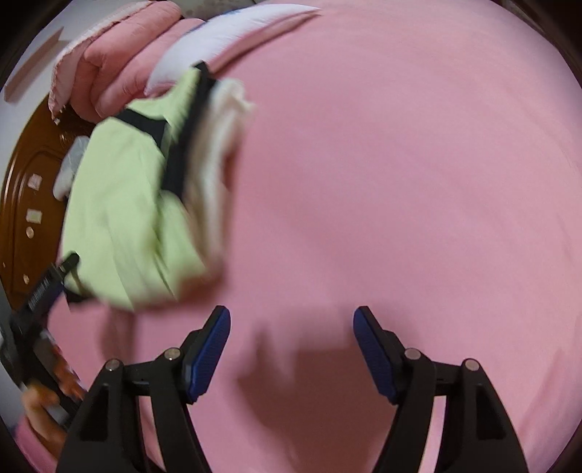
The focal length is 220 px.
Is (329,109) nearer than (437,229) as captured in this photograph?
No

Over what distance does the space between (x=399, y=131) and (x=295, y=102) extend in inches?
4.97

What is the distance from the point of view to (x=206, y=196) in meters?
0.182

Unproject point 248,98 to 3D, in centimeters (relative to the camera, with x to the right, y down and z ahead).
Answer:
(-5.8, -21.2, 26.0)

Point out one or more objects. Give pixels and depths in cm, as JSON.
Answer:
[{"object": "bare sheet", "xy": [400, 182], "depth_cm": 14.3}]

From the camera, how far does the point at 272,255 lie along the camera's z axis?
16.6cm

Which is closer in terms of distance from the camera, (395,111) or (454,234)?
(454,234)

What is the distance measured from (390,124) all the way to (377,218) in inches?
3.56

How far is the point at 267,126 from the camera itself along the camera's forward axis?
21.7cm

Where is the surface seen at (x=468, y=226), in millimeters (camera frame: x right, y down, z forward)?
(123, -15, 117)

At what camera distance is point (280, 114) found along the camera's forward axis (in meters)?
0.217

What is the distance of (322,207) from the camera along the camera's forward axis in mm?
160

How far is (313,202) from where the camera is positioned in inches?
6.46

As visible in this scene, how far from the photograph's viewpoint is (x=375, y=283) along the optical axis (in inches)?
5.29

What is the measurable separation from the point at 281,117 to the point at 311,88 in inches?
2.24

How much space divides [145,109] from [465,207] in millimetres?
467

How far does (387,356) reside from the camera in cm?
7.4
